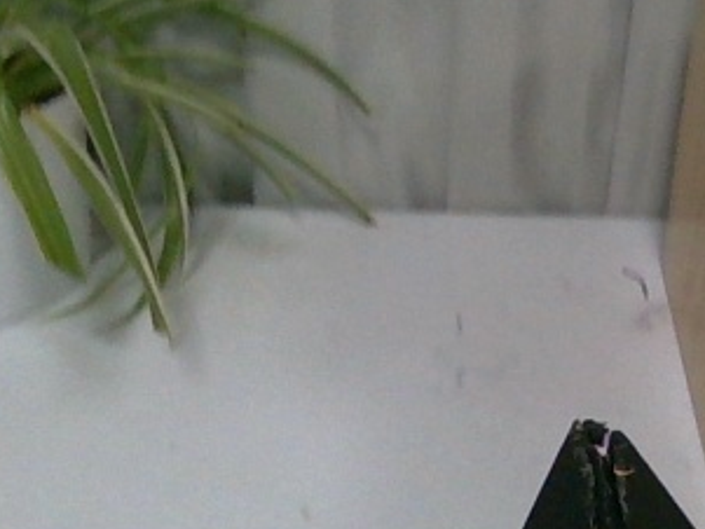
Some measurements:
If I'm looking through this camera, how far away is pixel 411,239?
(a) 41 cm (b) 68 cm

b

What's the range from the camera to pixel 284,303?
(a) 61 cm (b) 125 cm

a

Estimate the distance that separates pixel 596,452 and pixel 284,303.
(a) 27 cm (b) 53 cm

b

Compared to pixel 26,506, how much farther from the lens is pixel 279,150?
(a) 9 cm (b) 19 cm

b

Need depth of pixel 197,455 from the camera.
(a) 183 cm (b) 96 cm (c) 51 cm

c

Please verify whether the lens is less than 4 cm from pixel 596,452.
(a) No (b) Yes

a

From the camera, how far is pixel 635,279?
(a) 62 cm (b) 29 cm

a

